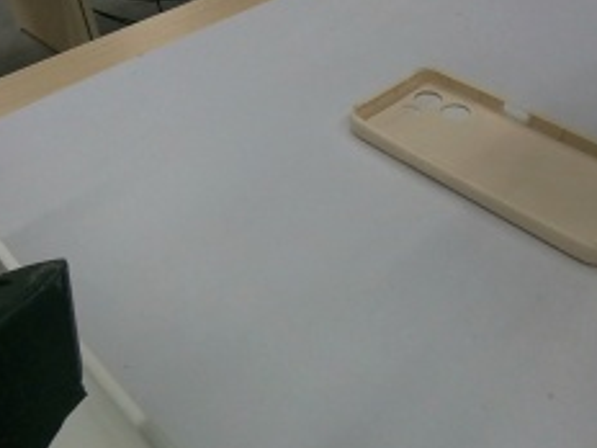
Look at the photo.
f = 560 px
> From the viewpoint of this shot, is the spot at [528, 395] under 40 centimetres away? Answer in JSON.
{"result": true}
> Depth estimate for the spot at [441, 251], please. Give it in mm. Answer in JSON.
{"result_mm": 264}
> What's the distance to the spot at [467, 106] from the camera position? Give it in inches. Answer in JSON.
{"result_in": 13.9}
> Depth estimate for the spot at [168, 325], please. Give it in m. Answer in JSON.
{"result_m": 0.238}
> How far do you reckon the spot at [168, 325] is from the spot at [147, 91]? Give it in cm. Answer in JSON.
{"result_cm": 20.6}
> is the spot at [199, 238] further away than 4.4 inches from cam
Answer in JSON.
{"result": true}
